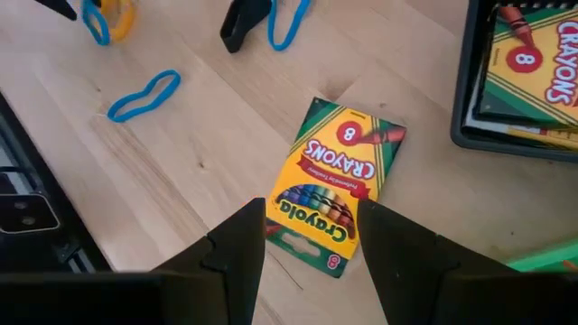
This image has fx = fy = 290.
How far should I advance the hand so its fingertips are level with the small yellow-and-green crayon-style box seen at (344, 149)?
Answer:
0.100 metres
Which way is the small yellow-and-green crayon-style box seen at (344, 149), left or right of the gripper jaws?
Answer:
Right
